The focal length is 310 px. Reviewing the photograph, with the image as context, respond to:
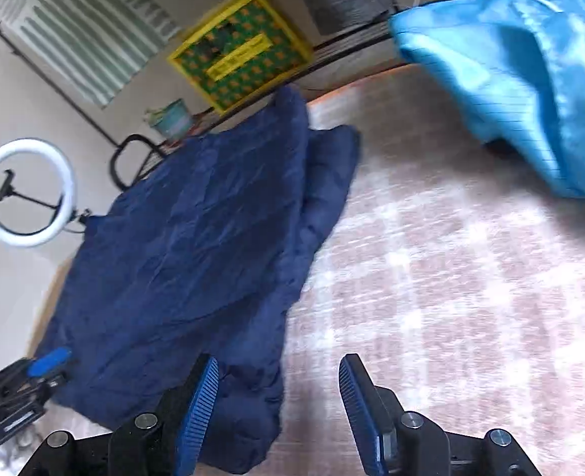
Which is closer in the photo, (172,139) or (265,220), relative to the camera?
(265,220)

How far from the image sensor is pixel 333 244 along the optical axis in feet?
0.64

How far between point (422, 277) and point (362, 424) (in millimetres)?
93

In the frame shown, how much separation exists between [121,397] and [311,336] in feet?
0.54

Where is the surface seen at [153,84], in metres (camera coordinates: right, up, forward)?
(-0.587, 0.695, 1.147)

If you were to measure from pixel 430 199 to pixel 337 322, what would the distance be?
9.3 cm

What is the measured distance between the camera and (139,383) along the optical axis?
196 mm

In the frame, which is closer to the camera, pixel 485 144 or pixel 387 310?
pixel 387 310

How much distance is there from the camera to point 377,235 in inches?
7.17

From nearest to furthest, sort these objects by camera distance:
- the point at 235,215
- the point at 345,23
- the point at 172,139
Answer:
the point at 235,215
the point at 345,23
the point at 172,139

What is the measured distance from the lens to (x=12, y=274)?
5.963 ft

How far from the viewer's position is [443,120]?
21.7cm

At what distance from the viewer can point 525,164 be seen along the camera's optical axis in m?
0.15

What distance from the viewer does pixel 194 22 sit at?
0.76 meters

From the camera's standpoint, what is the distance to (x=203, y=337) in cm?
18.7

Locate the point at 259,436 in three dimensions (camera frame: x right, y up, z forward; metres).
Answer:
(-0.016, -0.098, 0.132)

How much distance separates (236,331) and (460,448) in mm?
130

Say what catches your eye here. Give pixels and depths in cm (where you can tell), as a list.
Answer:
- crumpled light blue garment (561, 86)
- pale pink checked blanket (460, 299): 13.0 cm
